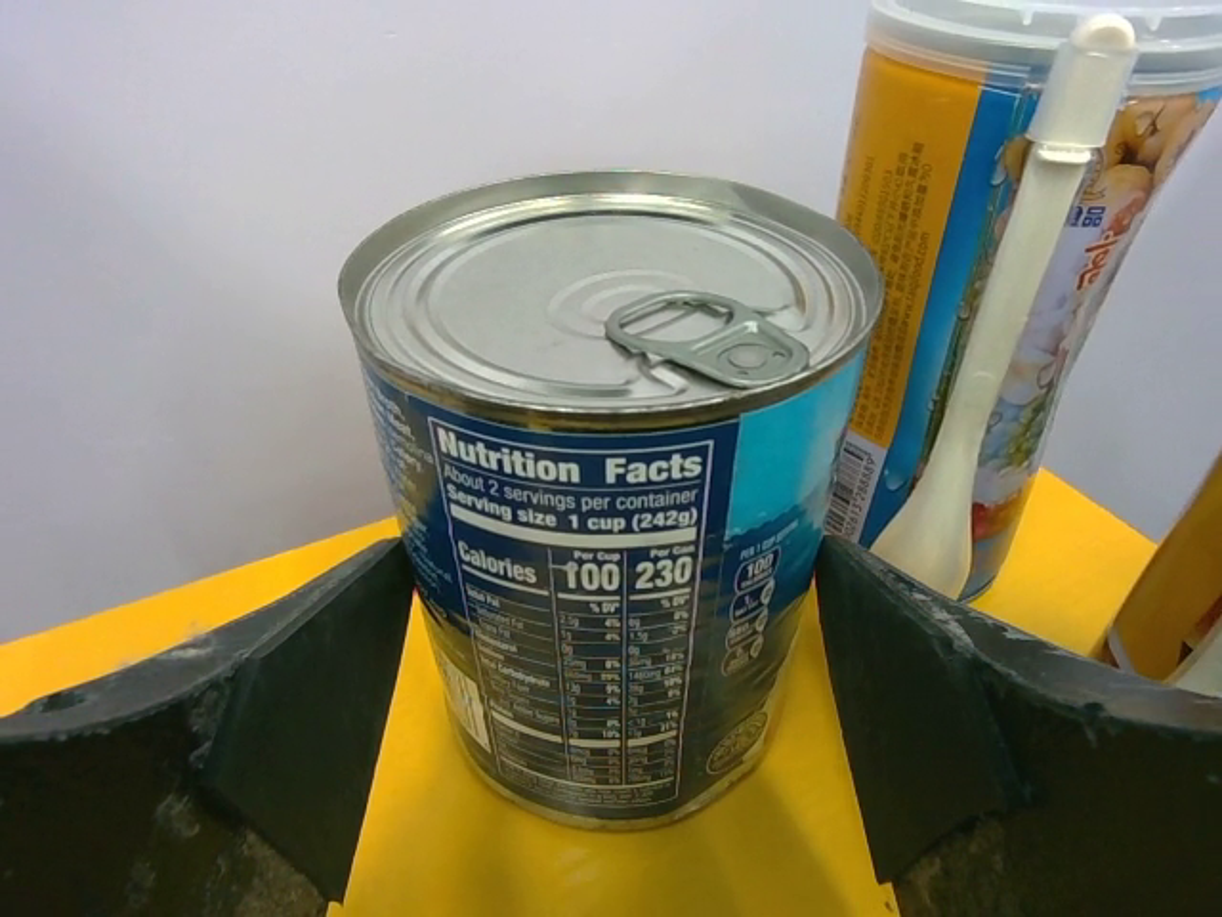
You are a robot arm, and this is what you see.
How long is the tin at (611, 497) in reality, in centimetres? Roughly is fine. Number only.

13

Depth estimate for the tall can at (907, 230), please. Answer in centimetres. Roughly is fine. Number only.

15

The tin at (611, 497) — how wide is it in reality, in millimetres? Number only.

70

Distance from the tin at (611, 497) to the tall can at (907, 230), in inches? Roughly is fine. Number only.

4

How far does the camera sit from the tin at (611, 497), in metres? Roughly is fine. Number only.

0.10

